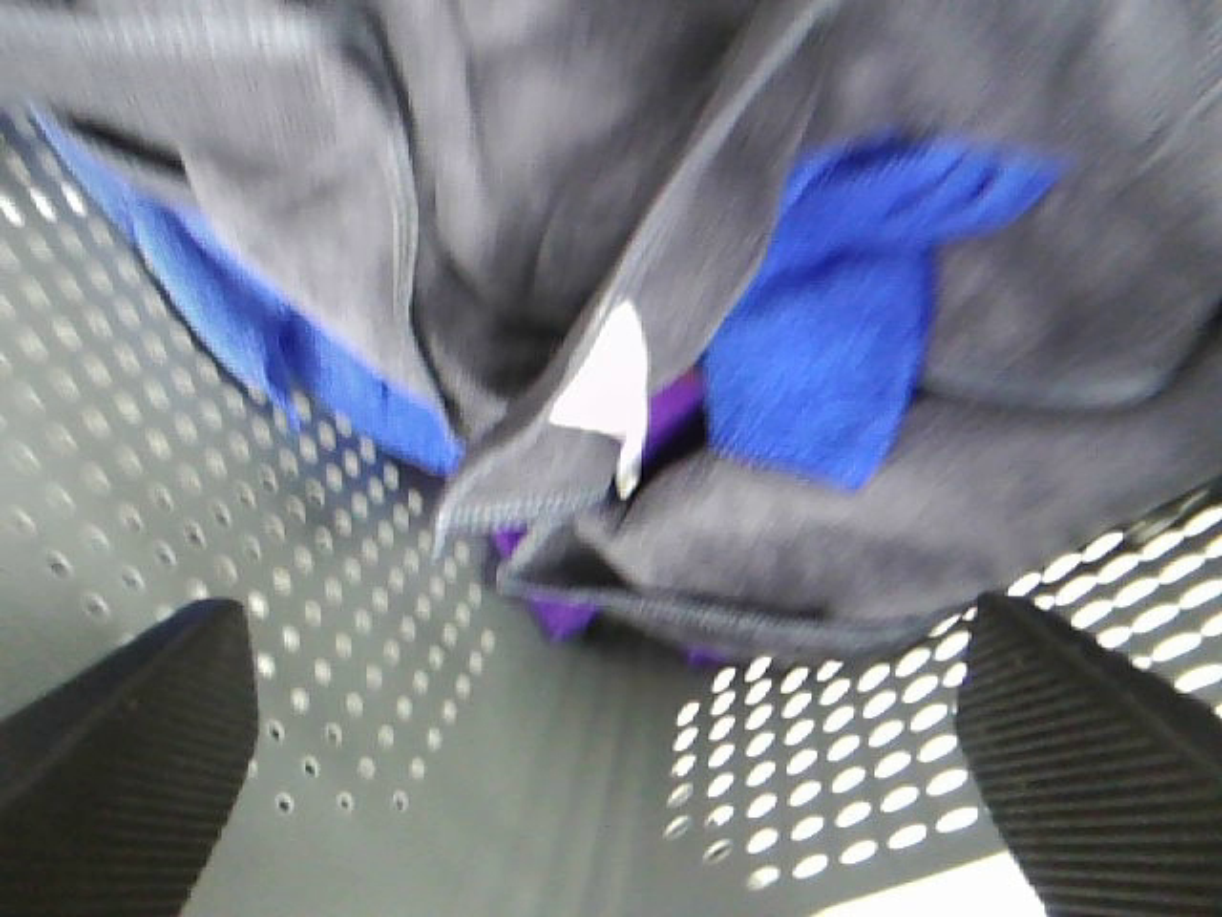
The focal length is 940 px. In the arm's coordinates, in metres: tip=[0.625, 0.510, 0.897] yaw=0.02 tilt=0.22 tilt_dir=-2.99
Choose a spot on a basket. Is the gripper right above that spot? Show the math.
Basket: at (153, 438)
Where the gripper would land: (700, 386)
Error right in the picture ≈ -0.114 m
Error up in the picture ≈ -0.010 m
Picture right, in the arm's axes = (cos(yaw), sin(yaw)) = (cos(0.02), sin(0.02)) = (1.000, 0.020)
Picture up, in the arm's axes = (-sin(yaw), cos(yaw)) = (-0.020, 1.000)
Move = error right · picture right + error up · picture up = -0.114 · (1.000, 0.020) + (-0.010) · (-0.020, 1.000) = (-0.114, -0.012) m
Target = tip + move = (0.625, 0.510) + (-0.114, -0.012) = (0.511, 0.498) m
Length of the move = √((-0.114)² + (-0.012)²) = 0.115 m
Lined up (within 0.02 m)? 0.115 ≥ 0.02, so no
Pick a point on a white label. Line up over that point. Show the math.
White label: at (608, 373)
Where the gripper would land: (700, 386)
Error right in the picture ≈ -0.012 m
Error up in the picture ≈ 0.018 m
Picture right, in the arm's axes = (cos(yaw), sin(yaw)) = (cos(0.02), sin(0.02)) = (1.000, 0.020)
Picture up, in the arm's axes = (-sin(yaw), cos(yaw)) = (-0.020, 1.000)
Move = error right · picture right + error up · picture up = -0.012 · (1.000, 0.020) + 0.018 · (-0.020, 1.000) = (-0.012, 0.018) m
Target = tip + move = (0.625, 0.510) + (-0.012, 0.018) = (0.613, 0.528) m
Length of the move = √((-0.012)² + 0.018²) = 0.022 m
Already lined up (within 0.02 m)? 0.022 ≥ 0.02, so no
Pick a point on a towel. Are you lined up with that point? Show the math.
Towel: at (552, 151)
Where the gripper would land: (700, 386)
Error right in the picture ≈ -0.033 m
Error up in the picture ≈ 0.051 m
Picture right, in the arm's axes = (cos(yaw), sin(yaw)) = (cos(0.02), sin(0.02)) = (1.000, 0.020)
Picture up, in the arm's axes = (-sin(yaw), cos(yaw)) = (-0.020, 1.000)
Move = error right · picture right + error up · picture up = -0.033 · (1.000, 0.020) + 0.051 · (-0.020, 1.000) = (-0.034, 0.050) m
Target = tip + move = (0.625, 0.510) + (-0.034, 0.050) = (0.591, 0.560) m
Length of the move = √((-0.034)² + 0.050²) = 0.060 m
Lined up (within 0.02 m)? 0.060 ≥ 0.02, so no
